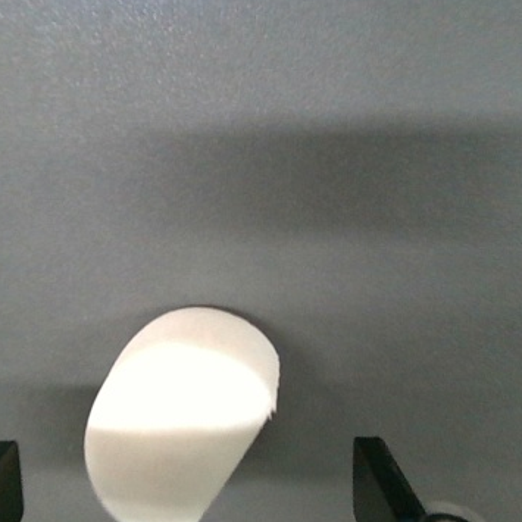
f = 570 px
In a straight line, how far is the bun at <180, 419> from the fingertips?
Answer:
About 2.7 cm from the bun at <180, 419>.
